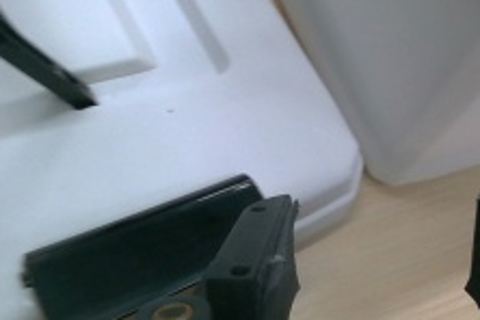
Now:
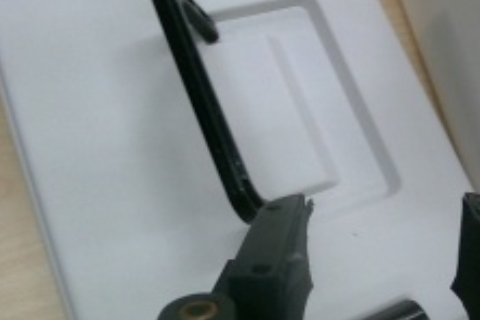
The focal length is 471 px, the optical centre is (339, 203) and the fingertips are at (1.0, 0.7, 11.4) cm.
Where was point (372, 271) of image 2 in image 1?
[193, 148]
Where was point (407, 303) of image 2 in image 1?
[235, 178]
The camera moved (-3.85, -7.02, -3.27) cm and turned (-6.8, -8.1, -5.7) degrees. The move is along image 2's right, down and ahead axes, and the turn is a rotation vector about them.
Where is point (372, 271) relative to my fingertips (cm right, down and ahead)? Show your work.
Same point in image 1: (193, 148)
Lens distortion: small
Without the rotation = (193, 148) rotated by (6.8, 8.1, 5.7) degrees = (270, 82)
Disparity in y = 82 - 271 = -189 px
Pixels from centre = 82 - 203 = -121 px
Depth = (focal length * move down - pixels from centre * move ahead) / disparity = (471 * (-7.02) - (-121) * (-3.27)) / (-189) = (-3306.42 - 395.67) / (-189) = -3702.09 / (-189) = 19.6 cm
Right of the camera = (x - centre x) * depth / focal length = (372 - 339) * 19.6 / 471 = 1.4 cm
Down from the camera = (y - centre y) * depth / focal length = (271 - 203) * 19.6 / 471 = 2.8 cm
Offset = (right, down, depth) - fingertips = (1.4, 2.8, 19.6) - (1.0, 0.7, 11.4) = (0.4, 2.1, 8.2) cm
Between the fingers? no
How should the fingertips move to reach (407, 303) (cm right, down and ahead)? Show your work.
Same point in image 1: (235, 178)
Lens distortion: small
Without the rotation = (235, 178) rotated by (6.8, 8.1, 5.7) degrees = (308, 116)
Disparity in y = 116 - 303 = -187 px
Pixels from centre = 116 - 203 = -87 px
Depth = (focal length * move down - pixels from centre * move ahead) / disparity = (471 * (-7.02) - (-87) * (-3.27)) / (-187) = (-3306.42 - 284.49) / (-187) = -3590.91 / (-187) = 19.2 cm
Right of the camera = (x - centre x) * depth / focal length = (407 - 339) * 19.2 / 471 = 2.8 cm
Down from the camera = (y - centre y) * depth / focal length = (303 - 203) * 19.2 / 471 = 4.1 cm
Offset = (right, down, depth) - fingertips = (2.8, 4.1, 19.2) - (1.0, 0.7, 11.4) = (1.8, 3.4, 7.8) cm
Between the fingers? no
